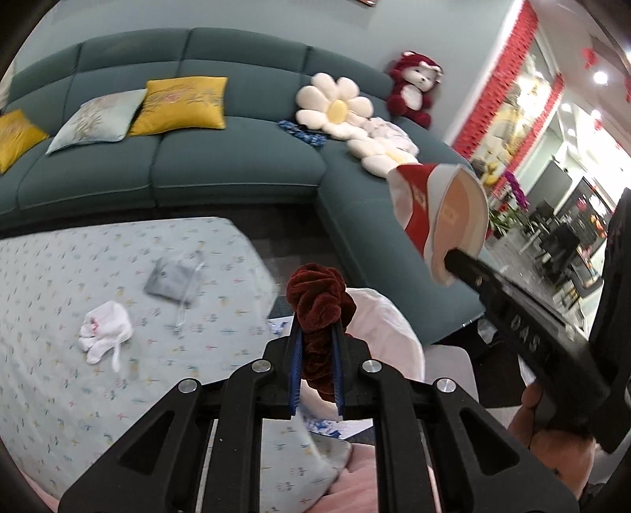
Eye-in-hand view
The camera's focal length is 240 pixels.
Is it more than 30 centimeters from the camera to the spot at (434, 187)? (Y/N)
N.

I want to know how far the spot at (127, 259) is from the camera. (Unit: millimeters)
362 millimeters.

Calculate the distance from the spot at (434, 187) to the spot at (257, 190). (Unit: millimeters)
856 millimeters.

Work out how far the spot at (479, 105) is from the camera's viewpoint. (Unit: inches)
48 inches.

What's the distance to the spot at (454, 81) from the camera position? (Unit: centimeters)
123 centimeters.

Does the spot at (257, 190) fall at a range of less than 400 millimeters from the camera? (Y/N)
N.

